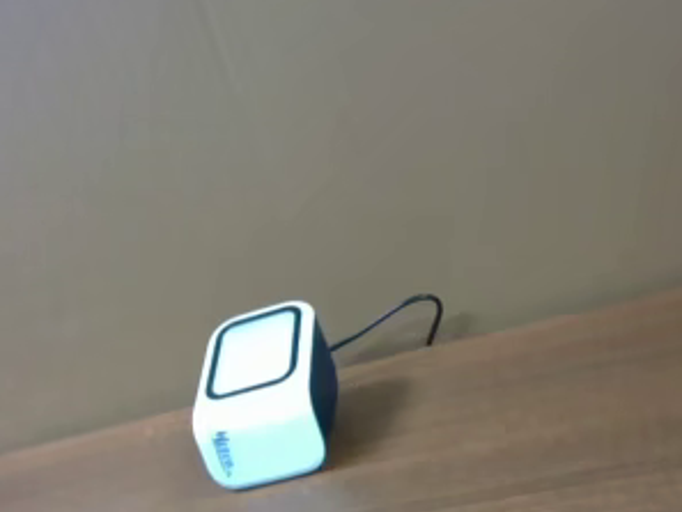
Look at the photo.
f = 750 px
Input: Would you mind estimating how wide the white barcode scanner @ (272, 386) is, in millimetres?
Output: It measures about 104 mm.
